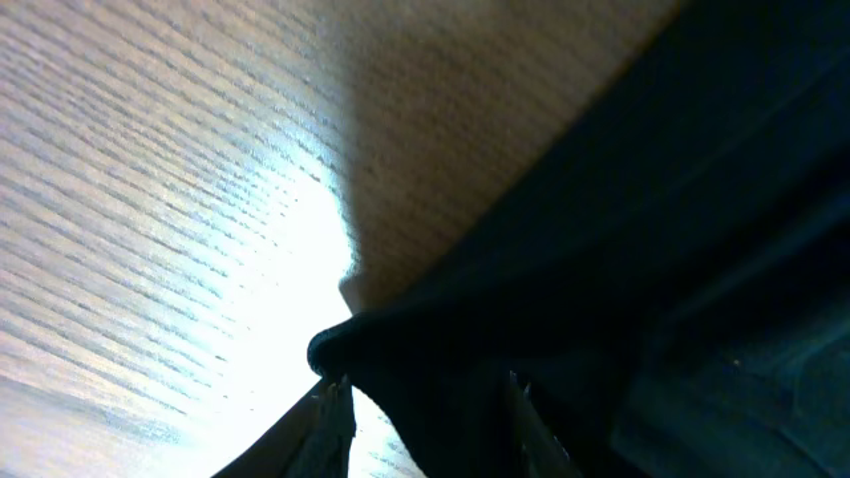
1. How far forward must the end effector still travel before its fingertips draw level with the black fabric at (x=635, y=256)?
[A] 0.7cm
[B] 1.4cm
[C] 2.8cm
C
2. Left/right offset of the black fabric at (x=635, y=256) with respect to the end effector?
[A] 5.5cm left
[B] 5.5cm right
B
